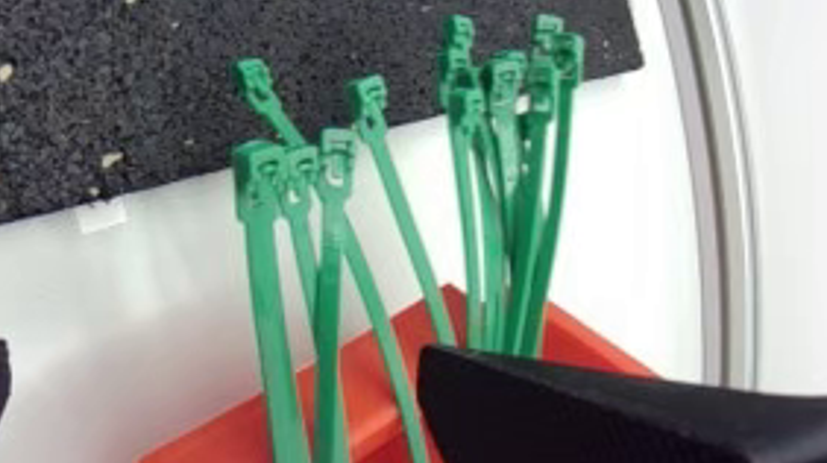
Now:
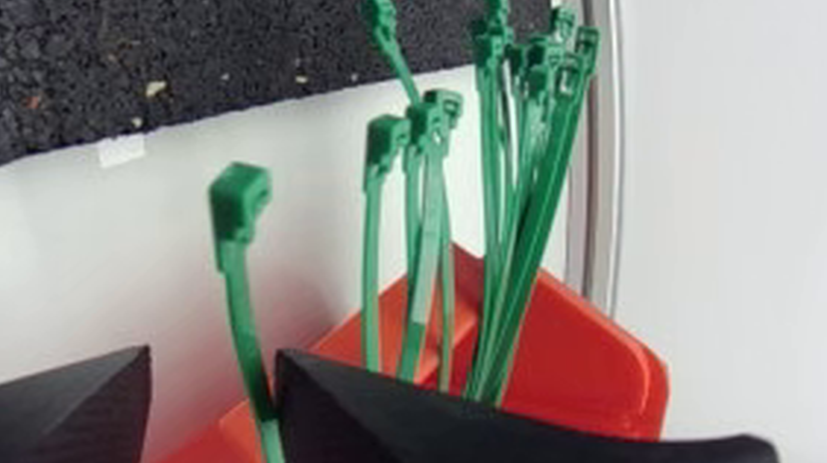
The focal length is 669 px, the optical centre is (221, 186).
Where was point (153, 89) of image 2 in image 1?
[110, 160]
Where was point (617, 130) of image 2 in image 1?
[737, 144]
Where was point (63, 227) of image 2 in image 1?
[43, 286]
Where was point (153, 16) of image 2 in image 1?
[103, 95]
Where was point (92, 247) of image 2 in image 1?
[74, 304]
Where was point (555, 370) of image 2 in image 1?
hidden
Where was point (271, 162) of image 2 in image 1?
hidden
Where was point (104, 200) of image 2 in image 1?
[83, 262]
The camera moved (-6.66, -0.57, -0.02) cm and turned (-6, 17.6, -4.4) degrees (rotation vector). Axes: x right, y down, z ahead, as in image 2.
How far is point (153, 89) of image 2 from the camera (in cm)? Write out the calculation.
In image 1: (110, 160)
Lens distortion: small
Corrected for the turn = (110, 160) rotated by (6, -17.6, 4.4) degrees = (-117, 64)
Shift in x = -117 - 153 = -270 px
Pixels from centre = -117 - 221 = -338 px
Depth = (focal length × move right - pixels from centre × move ahead) / shift = (669 × (-6.66) - (-338) × (-0.02)) / (-270) = (-4455.54 - 6.76) / (-270) = -4462.3 / (-270) = 16.5 cm
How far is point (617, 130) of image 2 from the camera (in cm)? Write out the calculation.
In image 1: (737, 144)
Lens distortion: too large to triangulate
Depth ≈ 43.4 cm
